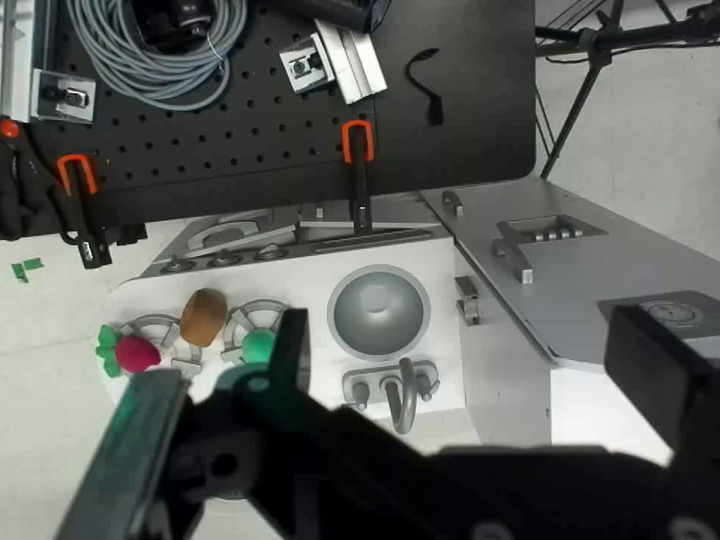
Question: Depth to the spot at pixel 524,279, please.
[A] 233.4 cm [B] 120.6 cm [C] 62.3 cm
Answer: [C] 62.3 cm

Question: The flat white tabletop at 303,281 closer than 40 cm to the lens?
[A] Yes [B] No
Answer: [B] No

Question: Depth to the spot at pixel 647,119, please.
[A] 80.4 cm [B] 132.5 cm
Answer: [B] 132.5 cm

